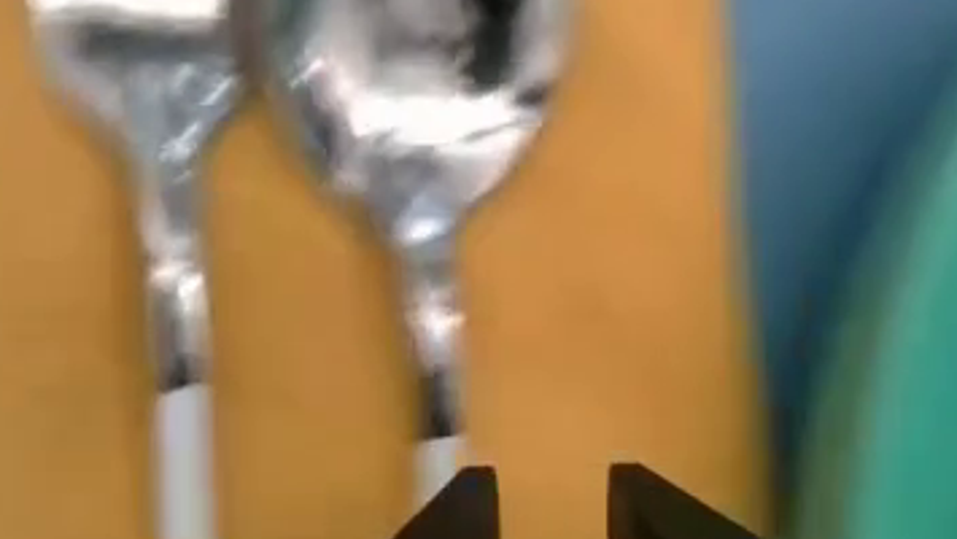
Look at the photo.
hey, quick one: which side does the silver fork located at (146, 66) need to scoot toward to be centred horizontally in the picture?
right
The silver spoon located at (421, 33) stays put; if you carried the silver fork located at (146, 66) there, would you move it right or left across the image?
right
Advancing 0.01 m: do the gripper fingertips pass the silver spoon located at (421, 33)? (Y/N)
N
